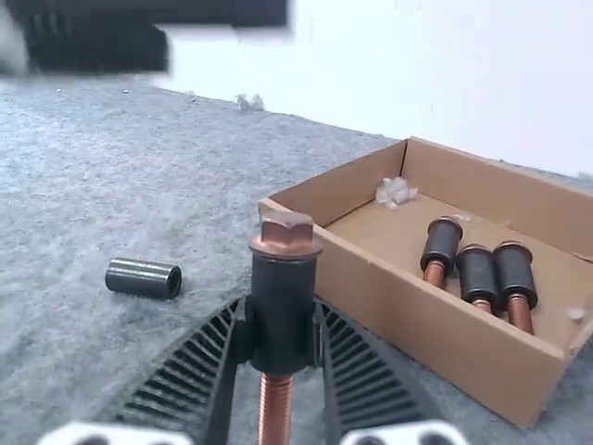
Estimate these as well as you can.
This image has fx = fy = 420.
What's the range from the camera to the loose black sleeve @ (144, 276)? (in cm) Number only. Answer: 20.3
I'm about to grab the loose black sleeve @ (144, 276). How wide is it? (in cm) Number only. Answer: 1.8
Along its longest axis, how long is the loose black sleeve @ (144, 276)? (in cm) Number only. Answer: 3.5
